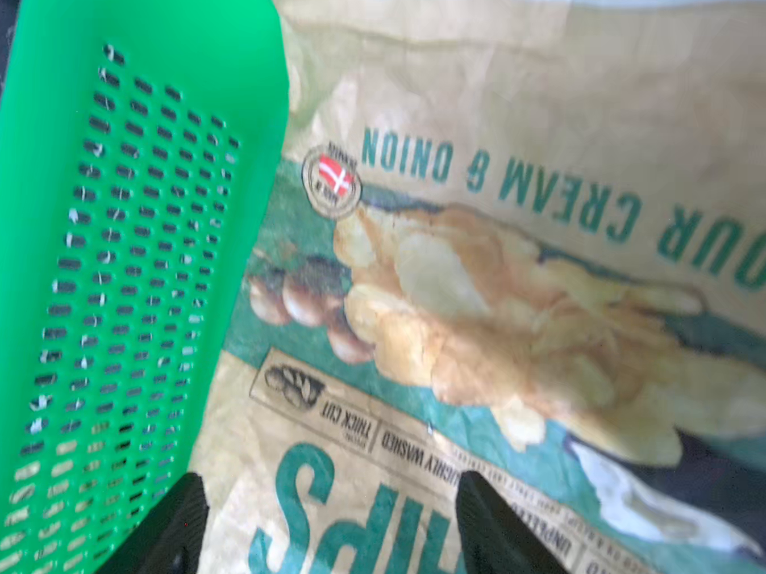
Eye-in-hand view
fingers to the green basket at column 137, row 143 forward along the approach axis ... 8 centimeters
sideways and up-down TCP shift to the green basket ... 7 centimeters left; 6 centimeters up
